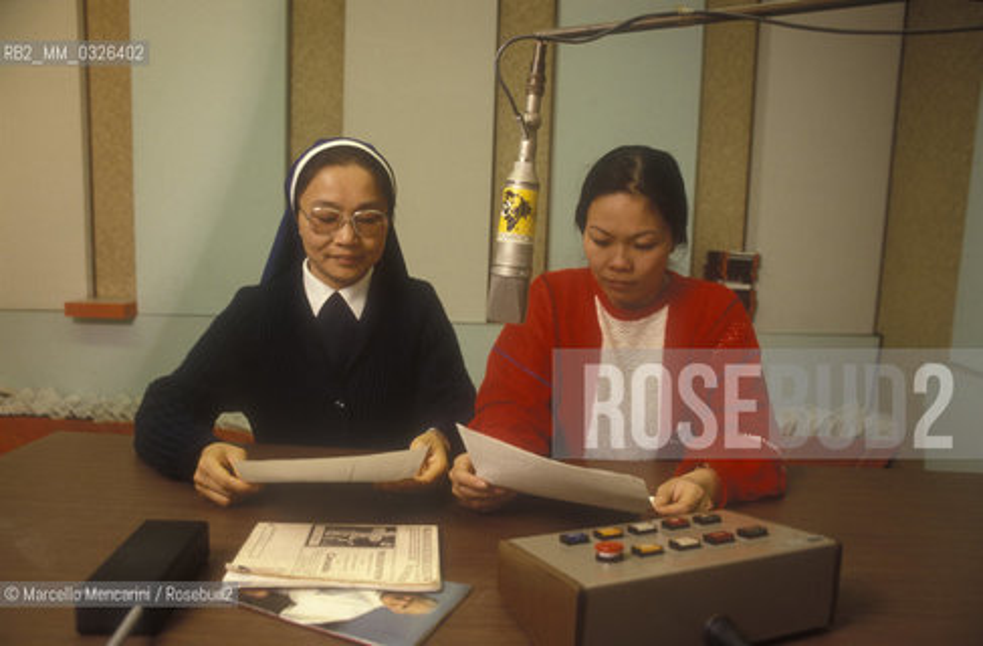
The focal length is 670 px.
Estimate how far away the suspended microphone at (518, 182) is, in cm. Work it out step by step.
Opposite edges: (522, 38), (511, 322)
True size parallel to the image plane ≈ 34.4 cm
Apparent size = √((522 - 511)² + (322 - 38)²) = 284 px
Distance from the camera = focal length × true size / apparent size = 670 × 34.4 / 284 = 81.2 cm
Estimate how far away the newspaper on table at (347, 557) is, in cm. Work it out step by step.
Opposite edges: (226, 564), (441, 566)
True size parallel to the image plane ≈ 23.8 cm
Apparent size = √((441 - 226)² + (566 - 564)²) = 215 px
Distance from the camera = focal length × true size / apparent size = 670 × 23.8 / 215 = 74.2 cm
